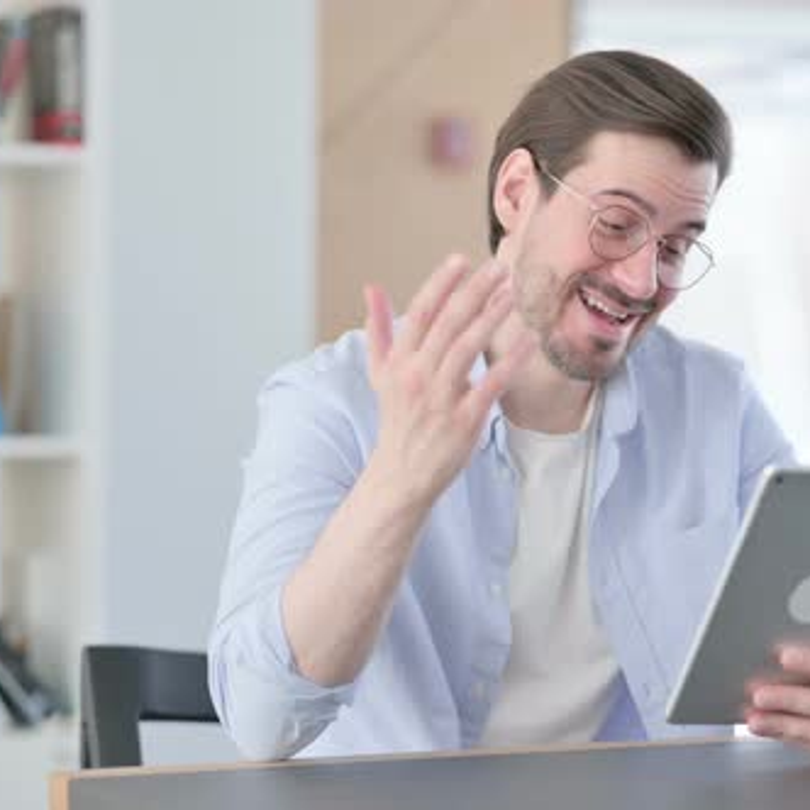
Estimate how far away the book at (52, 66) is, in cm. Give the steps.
Edges: (54, 6), (57, 143)
Actual size ≈ 18.5 cm
Apparent size = √((57 − 54)² + (143 − 6)²) = 137 px
Focal length ≈ 3990 px
Distance from the camera = focal length × actual size ÷ apparent size = 3990 × 18.5 ÷ 137 = 538.8 cm
